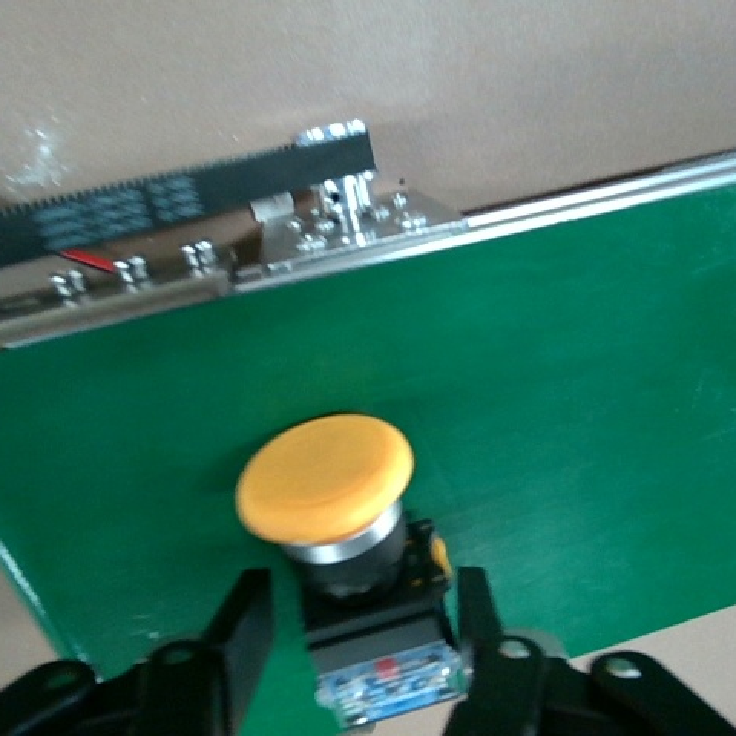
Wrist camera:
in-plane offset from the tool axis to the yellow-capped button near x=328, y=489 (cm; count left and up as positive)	[+0.6, +3.9]
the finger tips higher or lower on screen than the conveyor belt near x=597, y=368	lower
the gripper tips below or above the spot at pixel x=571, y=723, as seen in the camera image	above
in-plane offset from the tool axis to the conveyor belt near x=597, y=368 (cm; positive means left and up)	[-6.2, +6.4]
